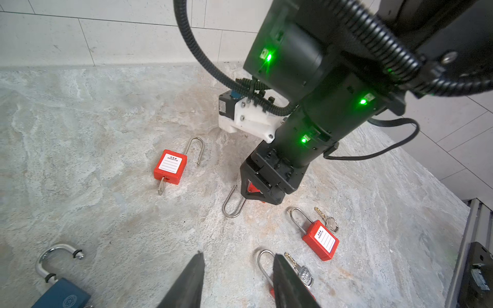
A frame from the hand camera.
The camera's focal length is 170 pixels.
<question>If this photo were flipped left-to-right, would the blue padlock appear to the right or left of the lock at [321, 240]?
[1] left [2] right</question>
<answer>2</answer>
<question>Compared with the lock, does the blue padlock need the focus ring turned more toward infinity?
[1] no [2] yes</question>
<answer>1</answer>
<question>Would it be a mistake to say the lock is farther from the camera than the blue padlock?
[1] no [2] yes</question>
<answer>1</answer>
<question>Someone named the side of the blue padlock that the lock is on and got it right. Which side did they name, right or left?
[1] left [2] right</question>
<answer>2</answer>
